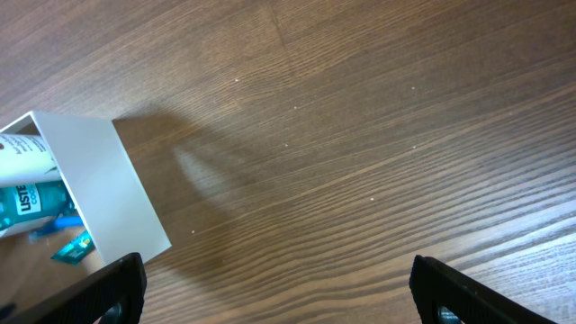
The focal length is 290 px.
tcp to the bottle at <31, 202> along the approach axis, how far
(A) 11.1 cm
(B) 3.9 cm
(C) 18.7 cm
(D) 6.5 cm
C
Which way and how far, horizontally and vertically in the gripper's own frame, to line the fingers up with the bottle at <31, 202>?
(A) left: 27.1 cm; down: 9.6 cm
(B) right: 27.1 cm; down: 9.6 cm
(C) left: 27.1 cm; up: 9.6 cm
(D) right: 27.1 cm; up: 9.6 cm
A
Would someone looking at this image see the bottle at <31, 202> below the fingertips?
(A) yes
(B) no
B
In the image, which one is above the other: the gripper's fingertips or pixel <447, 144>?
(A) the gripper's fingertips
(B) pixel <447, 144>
B
